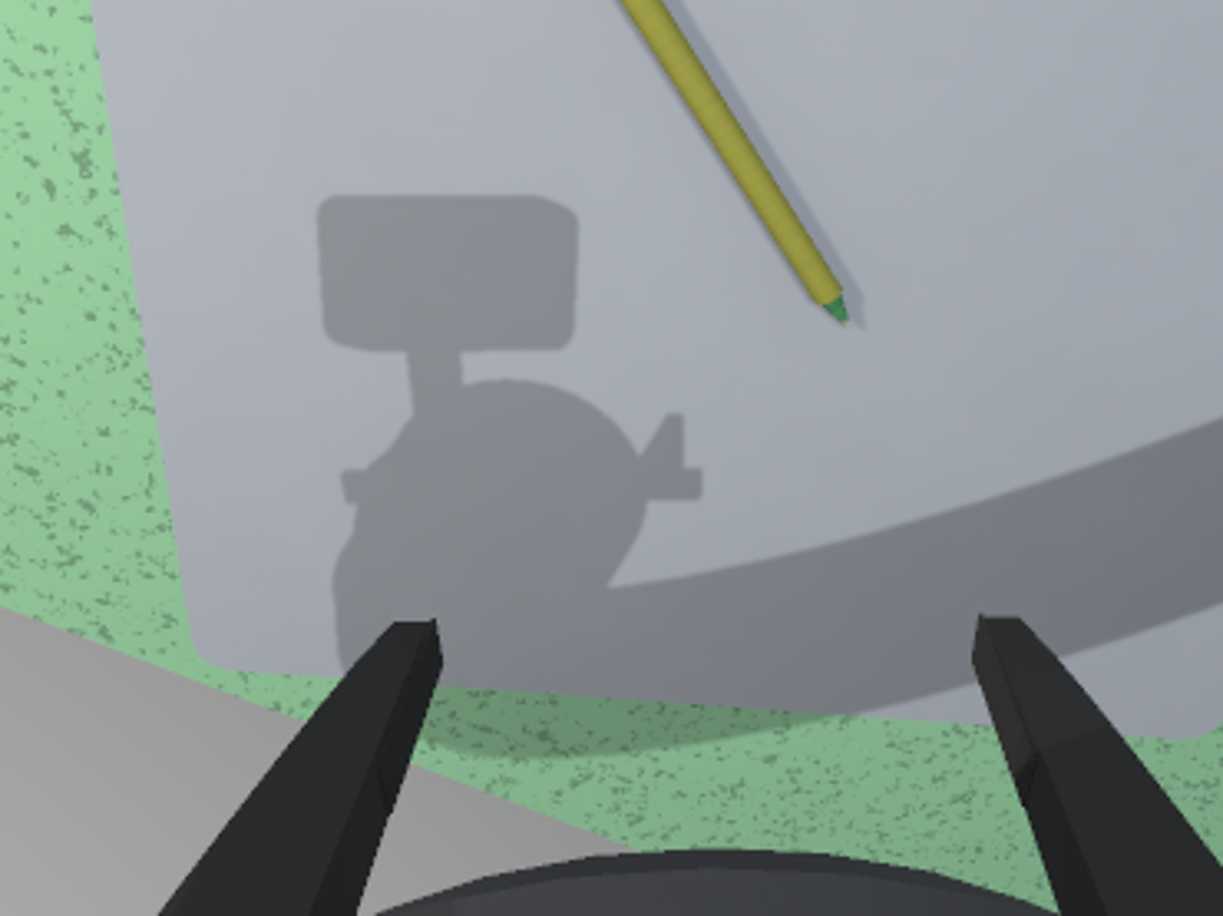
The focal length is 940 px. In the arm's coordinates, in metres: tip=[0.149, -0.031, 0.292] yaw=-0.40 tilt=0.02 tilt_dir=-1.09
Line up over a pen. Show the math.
Pen: pixel (715, 117)
Where the gripper would land: (696, 178)
Gap right in the picture: about 0.005 m
Gap up in the picture: about 0.021 m
Picture right, in the arm's axes = (cos(yaw), sin(yaw)) = (cos(-0.40), sin(-0.40)) = (0.921, -0.389)
Picture up, in the arm's axes = (-sin(yaw), cos(yaw)) = (0.389, 0.921)
Move = gap right * picture right + gap up * picture up = 0.005 * (0.921, -0.389) + 0.021 * (0.389, 0.921) = (0.013, 0.017) m
Goal = tip + move = (0.149, -0.031) + (0.013, 0.017) = (0.162, -0.014) m
Length of the move = sqrt(0.013^2 + 0.017^2) = 0.021 m
Already lined up (within 0.02 m)? 0.021 >= 0.02, so no
